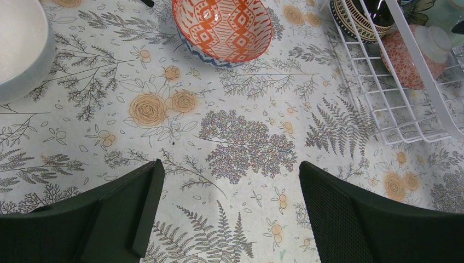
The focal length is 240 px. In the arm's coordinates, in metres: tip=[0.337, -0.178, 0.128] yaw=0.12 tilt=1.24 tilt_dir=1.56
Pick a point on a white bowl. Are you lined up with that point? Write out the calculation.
White bowl: pixel (33, 46)
Going straight down, the gripper lands at: (192, 185)
Error right in the image ≈ -0.146 m
Error up in the image ≈ 0.094 m
Image right, in the arm's axes = (cos(yaw), sin(yaw)) = (cos(0.12), sin(0.12)) = (0.993, 0.120)
Image up, in the arm's axes = (-sin(yaw), cos(yaw)) = (-0.120, 0.993)
Move = error right × image right + error up × image up = -0.146 × (0.993, 0.120) + 0.094 × (-0.120, 0.993) = (-0.156, 0.076) m
Goal = tip + move = (0.337, -0.178) + (-0.156, 0.076) = (0.181, -0.102) m
Distance to move = √((-0.156)² + 0.076²) = 0.174 m
Lined up (within 0.02 m)? 0.174 ≥ 0.02, so no
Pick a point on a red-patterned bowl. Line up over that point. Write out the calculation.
Red-patterned bowl: pixel (224, 26)
Going straight down, the gripper lands at: (192, 185)
Error right in the image ≈ 0.025 m
Error up in the image ≈ 0.208 m
Image right, in the arm's axes = (cos(yaw), sin(yaw)) = (cos(0.12), sin(0.12)) = (0.993, 0.120)
Image up, in the arm's axes = (-sin(yaw), cos(yaw)) = (-0.120, 0.993)
Move = error right × image right + error up × image up = 0.025 × (0.993, 0.120) + 0.208 × (-0.120, 0.993) = (0.000, 0.210) m
Goal = tip + move = (0.337, -0.178) + (0.000, 0.210) = (0.337, 0.032) m
Distance to move = √(0.000² + 0.210²) = 0.210 m
Lined up to begin with (within 0.02 m)? 0.210 ≥ 0.02, so no
